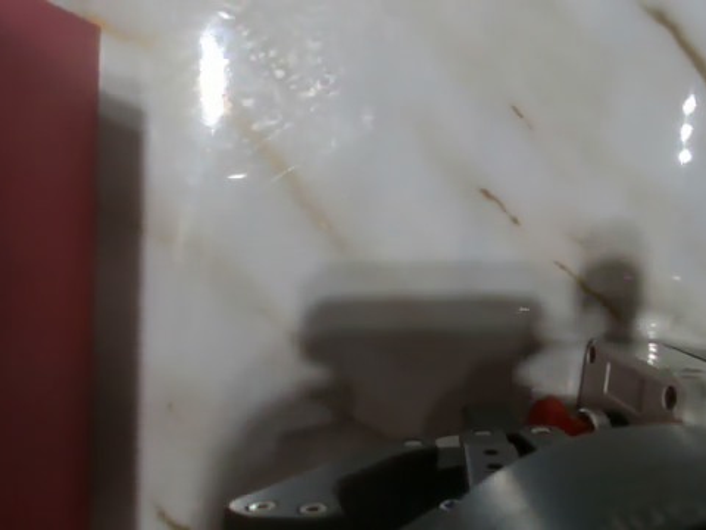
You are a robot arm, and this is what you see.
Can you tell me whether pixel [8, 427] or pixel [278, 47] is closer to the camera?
pixel [8, 427]

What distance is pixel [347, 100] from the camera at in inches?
10 inches

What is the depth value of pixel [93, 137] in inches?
10 inches

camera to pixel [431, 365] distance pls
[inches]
11 inches

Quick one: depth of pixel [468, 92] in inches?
10 inches

